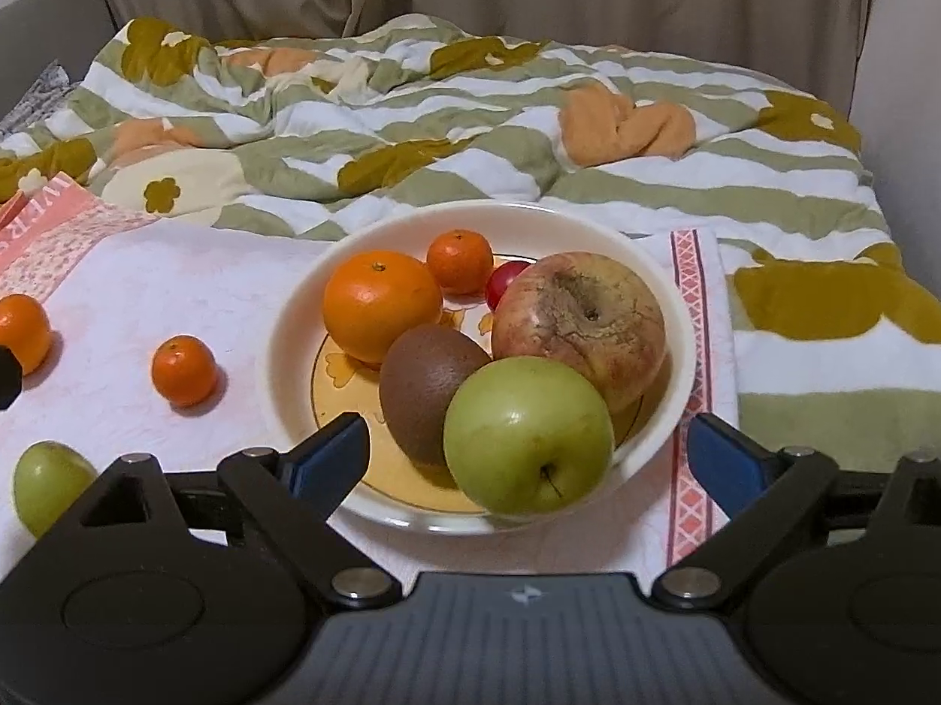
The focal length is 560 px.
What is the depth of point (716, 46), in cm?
124.4
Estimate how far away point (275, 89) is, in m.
0.934
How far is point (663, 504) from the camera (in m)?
0.216
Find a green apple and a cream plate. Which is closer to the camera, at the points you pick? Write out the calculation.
Green apple: pixel (526, 437), depth ~ 15.9 cm
Cream plate: pixel (310, 383), depth ~ 25.7 cm
Depths: 15.9 < 25.7
Answer: green apple
